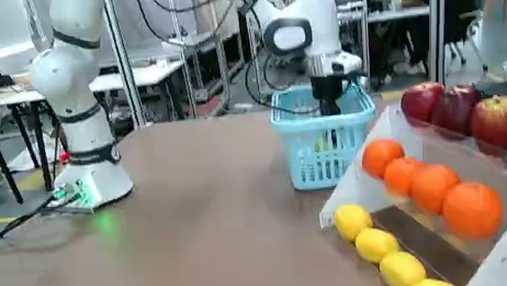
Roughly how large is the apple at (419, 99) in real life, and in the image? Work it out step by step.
Actual span ≈ 7.3 cm
Endpoints: (409, 122), (428, 82)
Apparent span = √((428 − 409)² + (122 − 82)²) = 44 px
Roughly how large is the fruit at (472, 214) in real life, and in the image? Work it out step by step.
Actual span ≈ 7.7 cm
Endpoints: (472, 182), (472, 238)
Apparent span = 238 − 182 = 56 px
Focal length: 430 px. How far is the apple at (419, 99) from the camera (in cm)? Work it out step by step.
Depth = focal length × actual span / apparent span = 430 × 7.3 / 44 = 71.3 cm
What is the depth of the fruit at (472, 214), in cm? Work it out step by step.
Depth = focal length × actual span / apparent span = 430 × 7.7 / 56 = 59.1 cm
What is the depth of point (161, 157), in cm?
133.3
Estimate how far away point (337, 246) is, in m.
0.776
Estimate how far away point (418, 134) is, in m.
0.729
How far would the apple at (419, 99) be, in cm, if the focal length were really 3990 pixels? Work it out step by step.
Depth = focal length × actual span / apparent span = 3990 × 7.3 / 44 = 662.0 cm
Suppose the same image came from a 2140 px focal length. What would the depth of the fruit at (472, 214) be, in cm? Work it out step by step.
Depth = focal length × actual span / apparent span = 2140 × 7.7 / 56 = 294.2 cm
